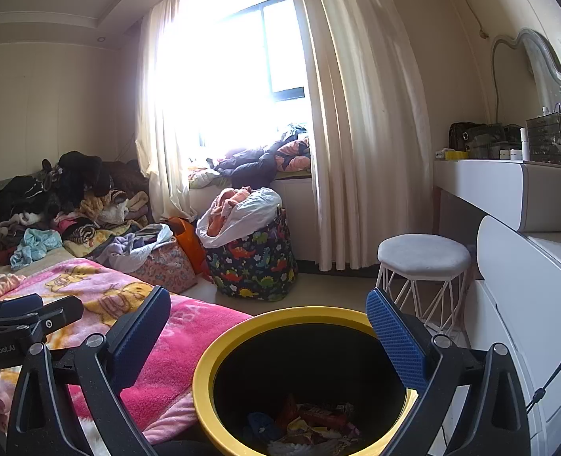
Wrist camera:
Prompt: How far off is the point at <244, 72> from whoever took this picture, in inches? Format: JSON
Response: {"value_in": 84.9}

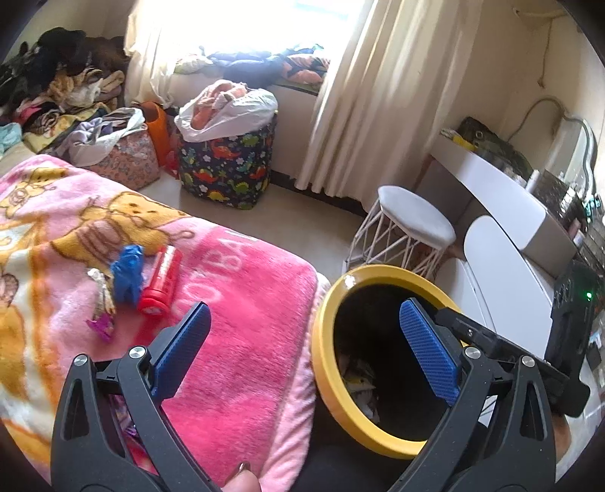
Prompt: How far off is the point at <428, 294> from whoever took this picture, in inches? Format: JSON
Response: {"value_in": 12.8}

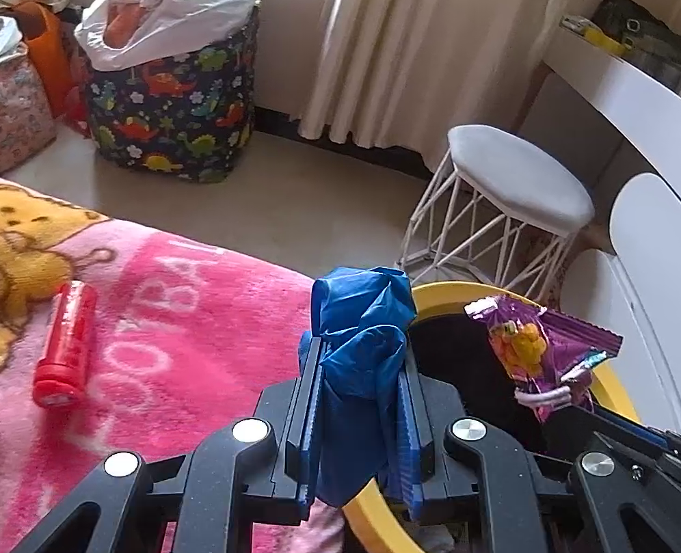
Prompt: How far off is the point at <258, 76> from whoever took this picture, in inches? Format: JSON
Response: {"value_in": 49.7}

